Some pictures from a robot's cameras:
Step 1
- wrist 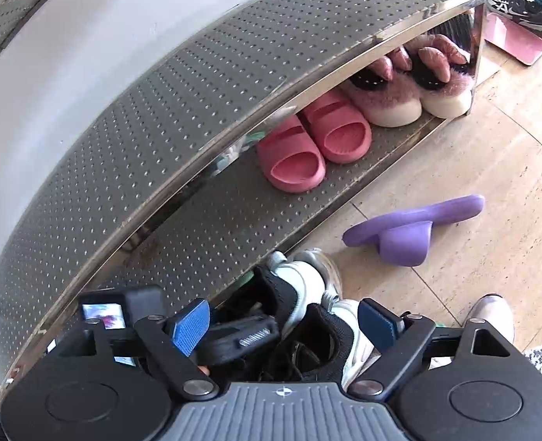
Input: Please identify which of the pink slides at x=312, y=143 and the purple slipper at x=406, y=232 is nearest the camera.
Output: The purple slipper
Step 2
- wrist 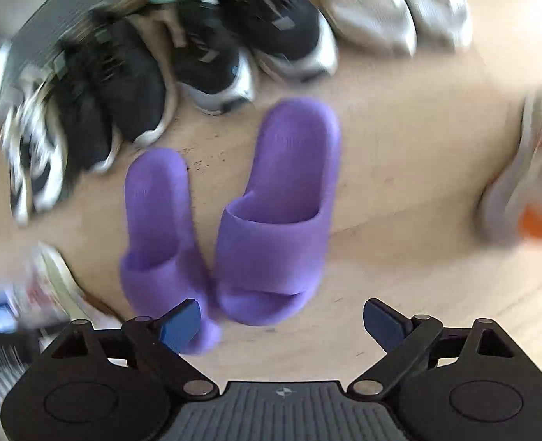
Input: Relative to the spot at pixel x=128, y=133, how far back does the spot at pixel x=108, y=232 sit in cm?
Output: 6 cm
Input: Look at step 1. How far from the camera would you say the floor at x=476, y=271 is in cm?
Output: 37 cm
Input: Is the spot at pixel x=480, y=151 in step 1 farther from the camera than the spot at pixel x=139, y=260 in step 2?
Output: Yes
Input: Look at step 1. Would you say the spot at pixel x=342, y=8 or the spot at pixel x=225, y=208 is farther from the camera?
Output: The spot at pixel x=225, y=208
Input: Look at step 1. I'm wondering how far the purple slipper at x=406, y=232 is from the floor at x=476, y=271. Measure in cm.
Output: 16 cm
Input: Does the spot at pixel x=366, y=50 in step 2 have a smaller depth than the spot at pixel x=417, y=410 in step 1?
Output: No
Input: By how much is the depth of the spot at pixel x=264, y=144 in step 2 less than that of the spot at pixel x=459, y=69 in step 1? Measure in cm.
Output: 9 cm
